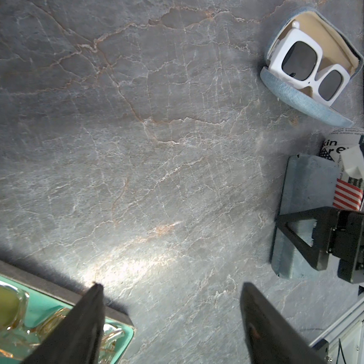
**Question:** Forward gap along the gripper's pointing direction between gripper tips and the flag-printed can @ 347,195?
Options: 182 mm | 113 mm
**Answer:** 182 mm

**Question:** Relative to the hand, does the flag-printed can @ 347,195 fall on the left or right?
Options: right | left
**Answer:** right

